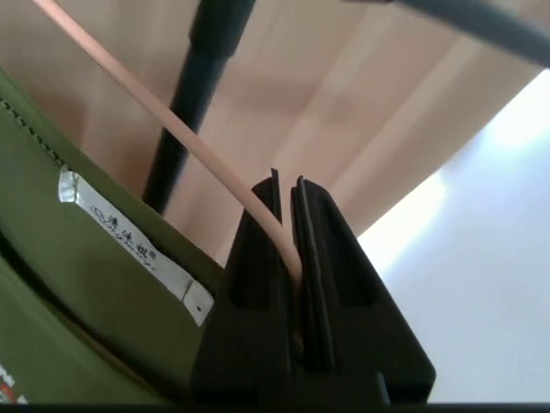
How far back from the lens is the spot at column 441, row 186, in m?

Maybe 0.793 meters.

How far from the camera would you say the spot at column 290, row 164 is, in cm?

That's 75.3 centimeters.

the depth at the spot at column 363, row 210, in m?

Roughly 0.940 meters from the viewpoint.

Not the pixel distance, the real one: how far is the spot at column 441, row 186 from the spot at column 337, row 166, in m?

That's roughly 0.223 meters.

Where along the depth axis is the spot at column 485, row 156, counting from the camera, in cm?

Looks like 72.2 centimeters.

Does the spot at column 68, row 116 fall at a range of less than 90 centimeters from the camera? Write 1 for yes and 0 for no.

1

